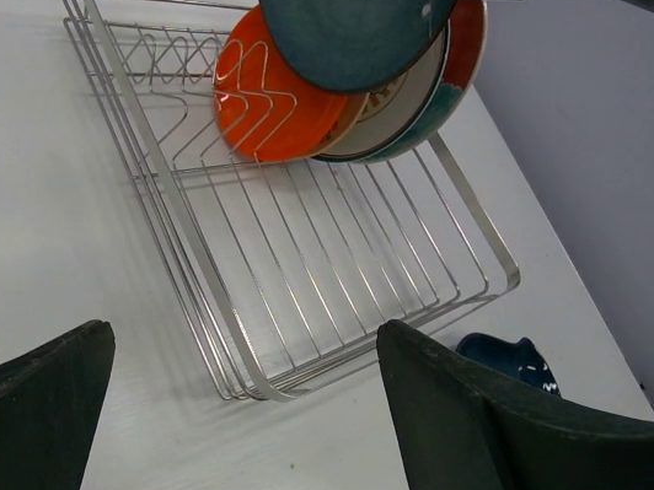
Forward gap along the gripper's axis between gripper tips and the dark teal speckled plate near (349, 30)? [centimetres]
29.9 centimetres
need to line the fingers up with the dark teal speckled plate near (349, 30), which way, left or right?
right
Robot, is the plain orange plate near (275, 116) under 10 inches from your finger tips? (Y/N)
N
